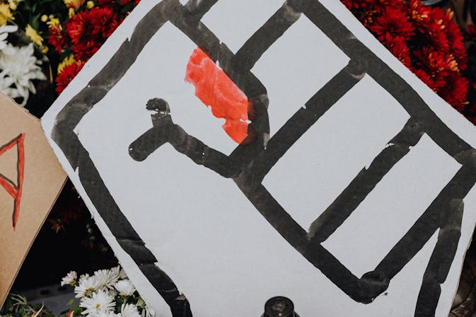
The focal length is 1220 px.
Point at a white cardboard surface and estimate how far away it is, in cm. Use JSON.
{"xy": [294, 185], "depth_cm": 130.2}
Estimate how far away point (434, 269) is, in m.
1.295
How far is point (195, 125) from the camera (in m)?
1.319
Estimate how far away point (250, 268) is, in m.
1.307
